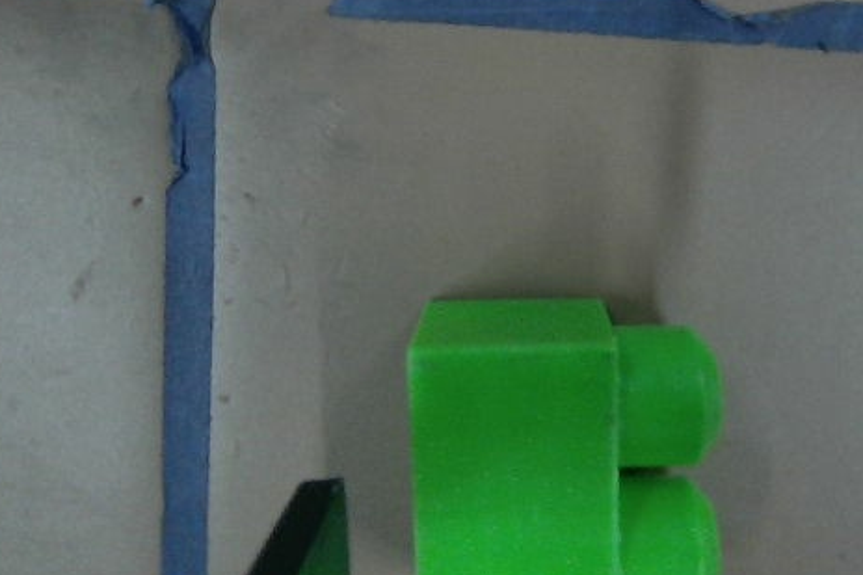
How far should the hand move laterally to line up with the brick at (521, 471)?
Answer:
Something like 15 mm to the left.
